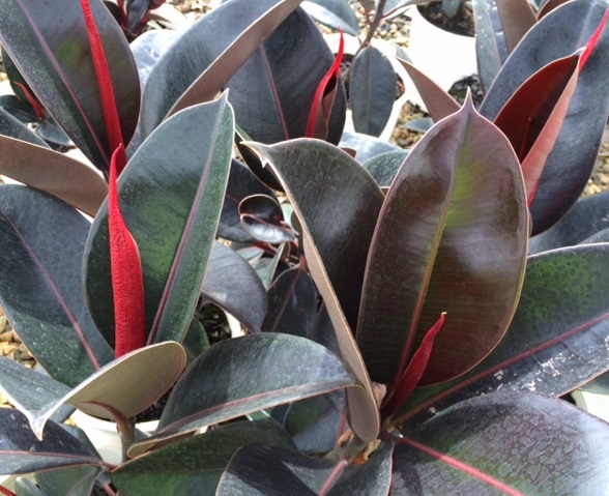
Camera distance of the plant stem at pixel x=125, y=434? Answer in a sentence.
The plant stem at pixel x=125, y=434 is at a depth of 68.0 centimetres.

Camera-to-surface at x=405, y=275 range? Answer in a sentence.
The surface at x=405, y=275 appears at a camera distance of 61.0 centimetres.

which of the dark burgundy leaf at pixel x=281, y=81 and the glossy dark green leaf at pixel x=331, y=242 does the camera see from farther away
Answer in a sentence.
Between the dark burgundy leaf at pixel x=281, y=81 and the glossy dark green leaf at pixel x=331, y=242, the more distant from the lens is the dark burgundy leaf.

